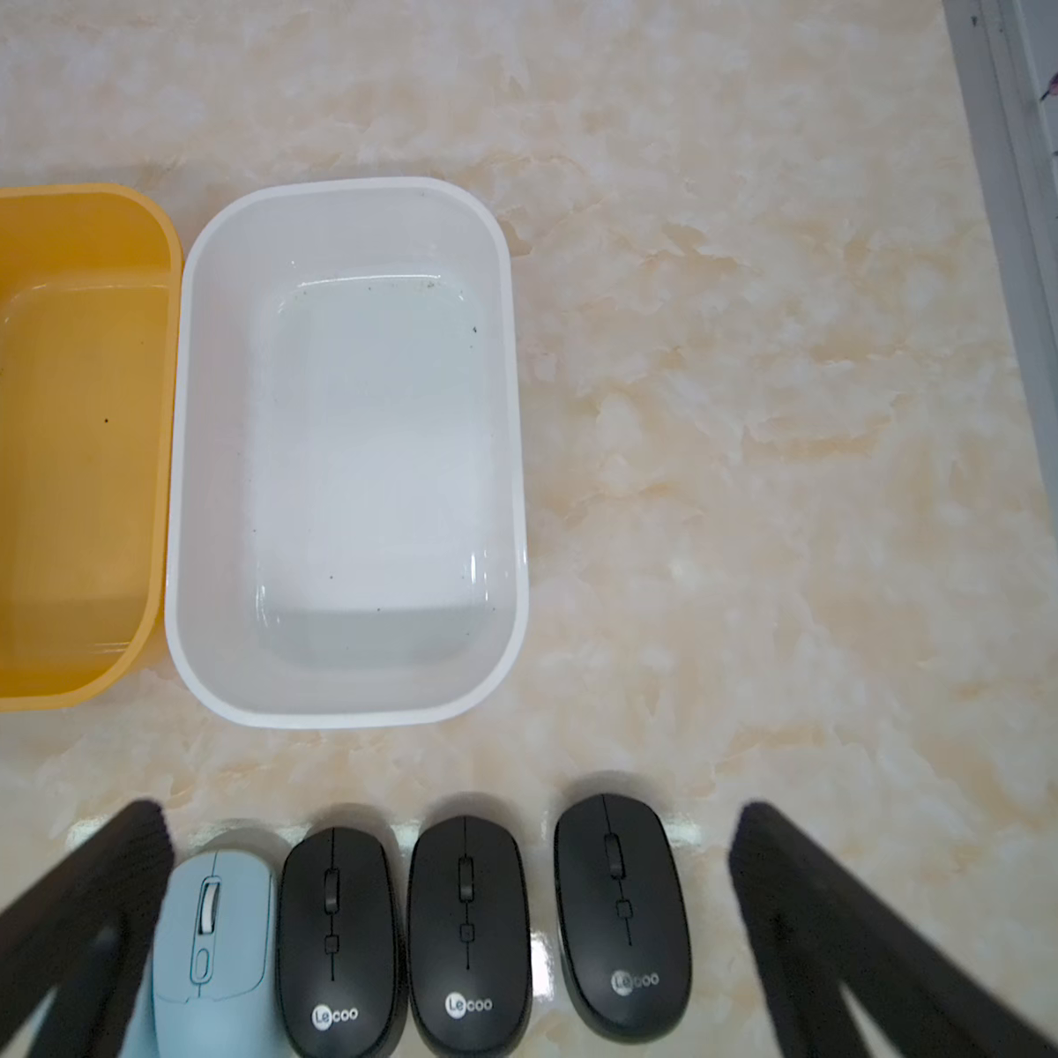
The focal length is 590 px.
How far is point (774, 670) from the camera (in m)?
0.309
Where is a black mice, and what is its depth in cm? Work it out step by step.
Position in the image: (337, 916)
Endpoints: (276, 942), (400, 942)
Span in the image = 400 - 276 = 124 px
True span ≈ 5.8 cm
Depth = focal length * true span / span in the image = 590 * 5.8 / 124 = 27.6 cm
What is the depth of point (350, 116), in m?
0.381
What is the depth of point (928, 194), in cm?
35.1
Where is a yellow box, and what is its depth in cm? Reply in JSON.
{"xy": [2, 512], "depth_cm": 34.4}
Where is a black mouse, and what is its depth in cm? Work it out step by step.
Position in the image: (619, 883)
Endpoints: (559, 923), (684, 912)
Span in the image = sqrt((684 - 559)^2 + (923 - 912)^2) = 125 px
True span ≈ 5.7 cm
Depth = focal length * true span / span in the image = 590 * 5.7 / 125 = 26.9 cm
